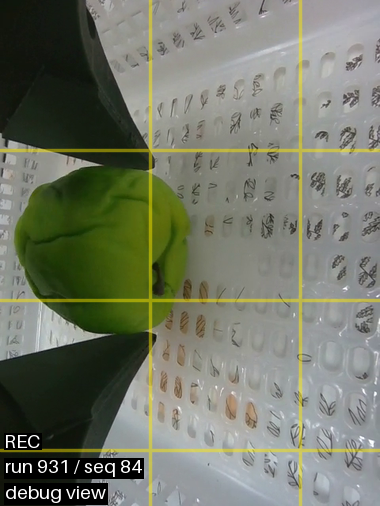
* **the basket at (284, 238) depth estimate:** 12.6 cm
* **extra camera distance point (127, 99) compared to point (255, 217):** 5.2 cm
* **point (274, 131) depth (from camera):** 13.1 cm
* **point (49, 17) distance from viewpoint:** 5.5 cm
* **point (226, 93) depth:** 14.7 cm
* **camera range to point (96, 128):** 10.1 cm
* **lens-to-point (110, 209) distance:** 11.6 cm
